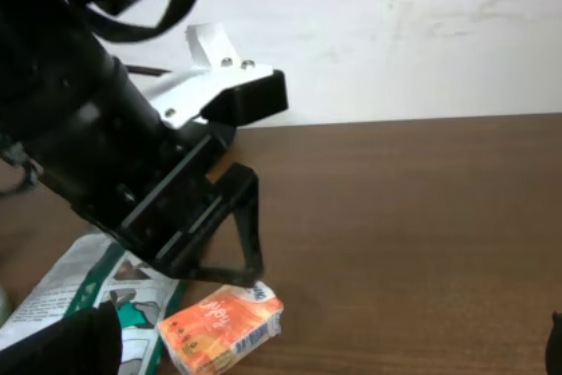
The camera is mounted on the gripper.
Q: Looking at the picture, what's the actual width of the orange packet at pixel (221, 327)? Reply in plain English.
A: Around 4.8 cm across.
Q: Please report the distance between the lens and the orange packet at pixel (221, 327). Reply in plain English.
A: The orange packet at pixel (221, 327) sits about 28.6 cm away.
Q: Measure longest side of the orange packet at pixel (221, 327). Reply in plain English.
A: Probably 7.7 cm.
